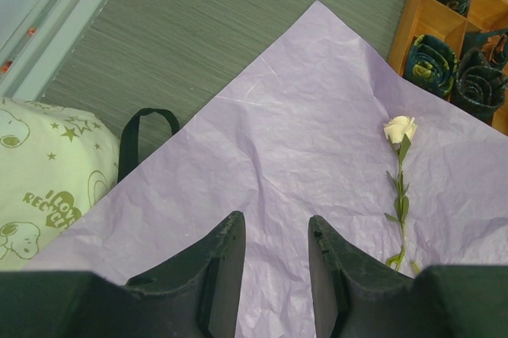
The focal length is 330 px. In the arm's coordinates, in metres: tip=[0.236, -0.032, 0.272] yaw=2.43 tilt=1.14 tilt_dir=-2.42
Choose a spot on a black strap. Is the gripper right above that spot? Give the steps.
Black strap: at (136, 134)
Going straight down, the gripper lands at: (213, 248)
Error right in the picture ≈ -0.093 m
Error up in the picture ≈ 0.119 m
Picture right, in the arm's axes = (cos(yaw), sin(yaw)) = (cos(2.43), sin(2.43)) = (-0.757, 0.653)
Picture up, in the arm's axes = (-sin(yaw), cos(yaw)) = (-0.653, -0.757)
Move = error right · picture right + error up · picture up = -0.093 · (-0.757, 0.653) + 0.119 · (-0.653, -0.757) = (-0.007, -0.151) m
Target = tip + move = (0.236, -0.032) + (-0.007, -0.151) = (0.229, -0.183) m
Length of the move = √((-0.007)² + (-0.151)²) = 0.151 m
Lined up (within 0.02 m)? 0.151 ≥ 0.02, so no
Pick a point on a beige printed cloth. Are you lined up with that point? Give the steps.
Beige printed cloth: at (11, 188)
Going straight down, the gripper lands at: (213, 248)
Error right in the picture ≈ -0.174 m
Error up in the picture ≈ 0.039 m
Picture right, in the arm's axes = (cos(yaw), sin(yaw)) = (cos(2.43), sin(2.43)) = (-0.757, 0.653)
Picture up, in the arm's axes = (-sin(yaw), cos(yaw)) = (-0.653, -0.757)
Move = error right · picture right + error up · picture up = -0.174 · (-0.757, 0.653) + 0.039 · (-0.653, -0.757) = (0.106, -0.143) m
Target = tip + move = (0.236, -0.032) + (0.106, -0.143) = (0.342, -0.175) m
Length of the move = √(0.106² + (-0.143)²) = 0.178 m
Lined up (within 0.02 m)? 0.178 ≥ 0.02, so no
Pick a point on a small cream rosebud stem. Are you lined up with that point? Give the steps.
Small cream rosebud stem: at (399, 180)
Going straight down, the gripper lands at: (213, 248)
Error right in the picture ≈ 0.258 m
Error up in the picture ≈ 0.100 m
Picture right, in the arm's axes = (cos(yaw), sin(yaw)) = (cos(2.43), sin(2.43)) = (-0.757, 0.653)
Picture up, in the arm's axes = (-sin(yaw), cos(yaw)) = (-0.653, -0.757)
Move = error right · picture right + error up · picture up = 0.258 · (-0.757, 0.653) + 0.100 · (-0.653, -0.757) = (-0.261, 0.093) m
Target = tip + move = (0.236, -0.032) + (-0.261, 0.093) = (-0.025, 0.061) m
Length of the move = √((-0.261)² + 0.093²) = 0.277 m
Lined up (within 0.02 m)? 0.277 ≥ 0.02, so no
